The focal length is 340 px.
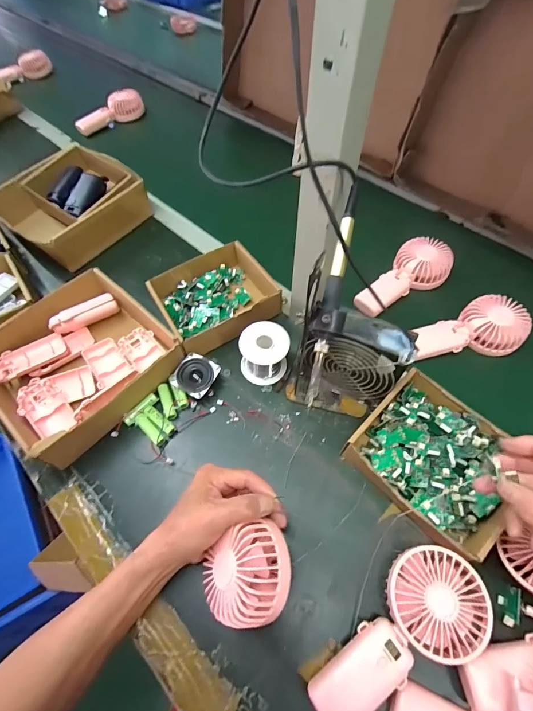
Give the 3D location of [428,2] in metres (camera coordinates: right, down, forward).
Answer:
(0.250, -0.547, 0.530)

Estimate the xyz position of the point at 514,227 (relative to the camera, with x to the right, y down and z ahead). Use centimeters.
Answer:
(43.8, -22.5, 61.0)

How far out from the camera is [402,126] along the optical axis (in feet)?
2.144

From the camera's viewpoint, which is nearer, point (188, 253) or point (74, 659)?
point (74, 659)

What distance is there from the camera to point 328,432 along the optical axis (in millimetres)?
446

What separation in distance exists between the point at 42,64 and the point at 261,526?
56.81 inches

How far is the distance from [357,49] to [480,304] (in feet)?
1.275

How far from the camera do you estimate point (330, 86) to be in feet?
0.878

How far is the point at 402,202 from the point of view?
27.02 inches

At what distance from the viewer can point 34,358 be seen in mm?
490

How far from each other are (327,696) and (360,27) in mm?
524

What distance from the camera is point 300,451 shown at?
43.4 centimetres

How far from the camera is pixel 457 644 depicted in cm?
30.8

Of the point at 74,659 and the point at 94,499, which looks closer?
the point at 74,659

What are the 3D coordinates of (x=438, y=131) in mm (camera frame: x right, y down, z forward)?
(320, -417, 640)

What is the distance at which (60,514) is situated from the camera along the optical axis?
39.6cm

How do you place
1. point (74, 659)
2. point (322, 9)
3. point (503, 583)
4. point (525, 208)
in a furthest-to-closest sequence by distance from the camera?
point (525, 208) → point (503, 583) → point (74, 659) → point (322, 9)

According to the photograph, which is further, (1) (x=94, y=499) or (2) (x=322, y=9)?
(1) (x=94, y=499)

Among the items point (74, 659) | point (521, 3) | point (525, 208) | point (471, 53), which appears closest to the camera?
point (74, 659)

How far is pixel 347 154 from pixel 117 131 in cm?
84.9

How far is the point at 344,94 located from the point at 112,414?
41.2 cm

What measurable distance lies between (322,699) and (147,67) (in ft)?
4.520

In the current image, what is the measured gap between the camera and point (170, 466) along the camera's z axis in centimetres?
42.9
